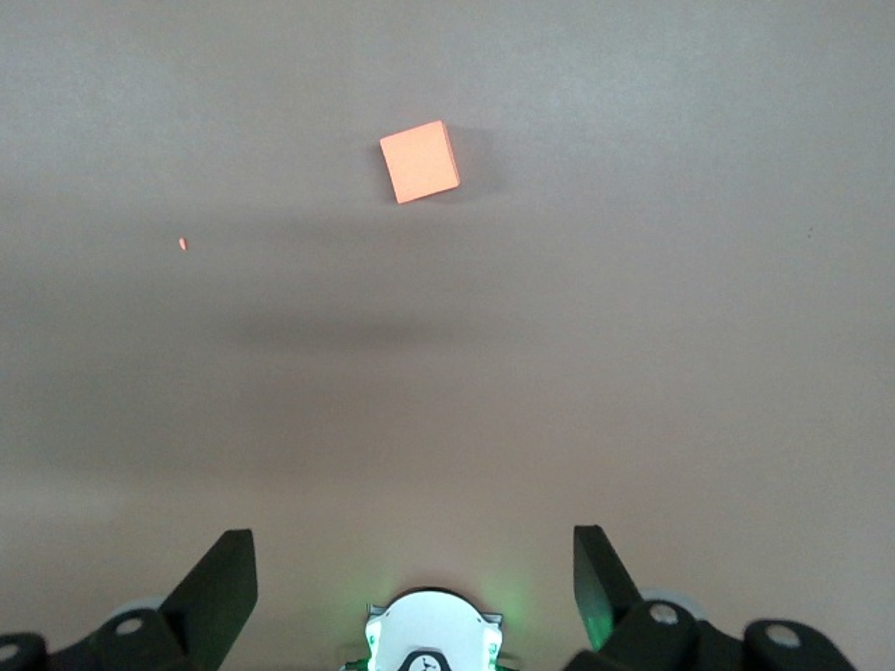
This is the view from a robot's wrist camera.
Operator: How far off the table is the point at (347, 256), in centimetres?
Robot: 0.0
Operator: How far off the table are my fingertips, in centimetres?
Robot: 44.5
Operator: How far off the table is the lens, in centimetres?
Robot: 57.8
